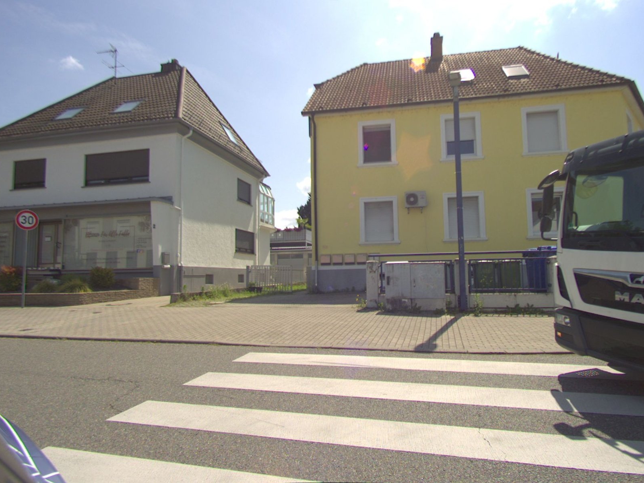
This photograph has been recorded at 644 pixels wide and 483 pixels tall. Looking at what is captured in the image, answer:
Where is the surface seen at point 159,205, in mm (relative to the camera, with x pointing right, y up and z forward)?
(-6750, 1467, 16967)

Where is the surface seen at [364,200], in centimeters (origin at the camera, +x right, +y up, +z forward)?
(169, 158, 1578)

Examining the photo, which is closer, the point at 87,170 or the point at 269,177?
the point at 87,170

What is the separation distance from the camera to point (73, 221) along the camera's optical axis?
18.3 metres

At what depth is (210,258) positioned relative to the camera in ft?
67.1

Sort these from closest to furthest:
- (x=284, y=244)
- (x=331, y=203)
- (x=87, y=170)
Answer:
(x=331, y=203)
(x=87, y=170)
(x=284, y=244)

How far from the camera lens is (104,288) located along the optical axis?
1489cm

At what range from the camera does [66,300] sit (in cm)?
1262

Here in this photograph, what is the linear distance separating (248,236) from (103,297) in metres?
11.9

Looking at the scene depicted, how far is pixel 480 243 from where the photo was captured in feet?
48.2

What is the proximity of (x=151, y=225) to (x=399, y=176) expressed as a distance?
1028 centimetres

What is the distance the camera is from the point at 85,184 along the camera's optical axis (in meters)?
19.2

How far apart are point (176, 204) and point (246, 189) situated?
7.44m

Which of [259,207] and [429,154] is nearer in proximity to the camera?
[429,154]

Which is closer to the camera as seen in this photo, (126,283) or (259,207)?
(126,283)

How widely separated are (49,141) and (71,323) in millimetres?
13936

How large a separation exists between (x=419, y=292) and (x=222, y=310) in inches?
197

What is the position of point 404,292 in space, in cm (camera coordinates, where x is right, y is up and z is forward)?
(197, -117, 942)

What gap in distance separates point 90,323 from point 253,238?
17064mm

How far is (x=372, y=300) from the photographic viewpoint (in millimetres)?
12242

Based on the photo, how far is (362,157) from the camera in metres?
15.9

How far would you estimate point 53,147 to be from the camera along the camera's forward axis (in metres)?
19.5

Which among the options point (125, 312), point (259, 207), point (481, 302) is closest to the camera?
point (481, 302)
